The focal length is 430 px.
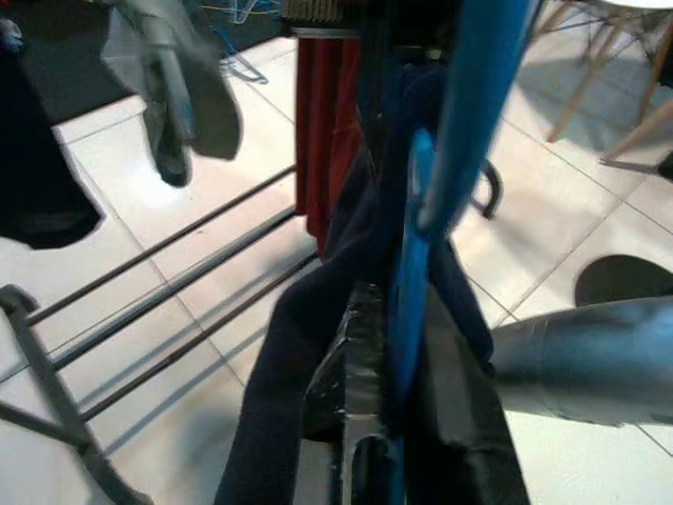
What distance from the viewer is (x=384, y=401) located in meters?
0.063

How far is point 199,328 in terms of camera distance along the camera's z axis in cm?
81.9

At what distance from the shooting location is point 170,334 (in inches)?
31.80

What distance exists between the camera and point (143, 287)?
85.1 cm

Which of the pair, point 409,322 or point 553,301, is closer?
point 409,322

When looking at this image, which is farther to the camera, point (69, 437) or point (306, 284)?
point (69, 437)

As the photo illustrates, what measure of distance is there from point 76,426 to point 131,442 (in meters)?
0.089

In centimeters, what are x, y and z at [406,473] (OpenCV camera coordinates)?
(1.0, 3.2, 6.1)

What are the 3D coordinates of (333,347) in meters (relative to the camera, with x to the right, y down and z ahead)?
(-0.001, 0.017, 0.074)

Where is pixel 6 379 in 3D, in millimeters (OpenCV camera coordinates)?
(-591, 228, 754)

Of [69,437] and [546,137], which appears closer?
[69,437]

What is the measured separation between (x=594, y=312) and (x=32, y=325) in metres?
0.881

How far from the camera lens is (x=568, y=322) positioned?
342 millimetres

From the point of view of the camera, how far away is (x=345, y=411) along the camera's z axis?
6.1 centimetres

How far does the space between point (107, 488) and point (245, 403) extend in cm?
67.1

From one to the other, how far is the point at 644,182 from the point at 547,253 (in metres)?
0.382

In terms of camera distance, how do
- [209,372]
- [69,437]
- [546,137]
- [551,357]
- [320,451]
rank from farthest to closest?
[546,137] > [209,372] > [69,437] > [551,357] > [320,451]

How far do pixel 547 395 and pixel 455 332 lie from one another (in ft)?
1.083

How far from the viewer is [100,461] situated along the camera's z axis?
2.117 ft

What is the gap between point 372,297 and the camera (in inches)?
3.32

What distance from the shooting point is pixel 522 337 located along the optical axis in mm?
372

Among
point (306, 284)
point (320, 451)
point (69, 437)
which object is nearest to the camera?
point (320, 451)

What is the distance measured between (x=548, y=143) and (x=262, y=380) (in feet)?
4.255
